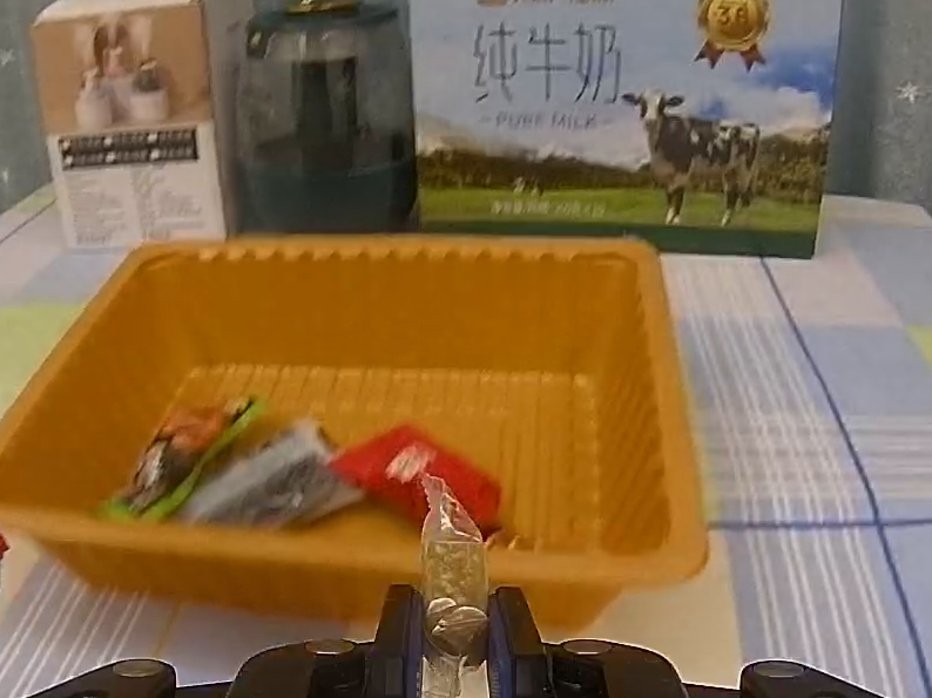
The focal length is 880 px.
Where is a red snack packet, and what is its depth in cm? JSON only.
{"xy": [392, 463], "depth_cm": 35.2}
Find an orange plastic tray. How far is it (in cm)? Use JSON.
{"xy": [528, 352], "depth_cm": 43.6}
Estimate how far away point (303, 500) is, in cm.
35.4
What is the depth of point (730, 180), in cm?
54.1
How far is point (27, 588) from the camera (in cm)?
33.7
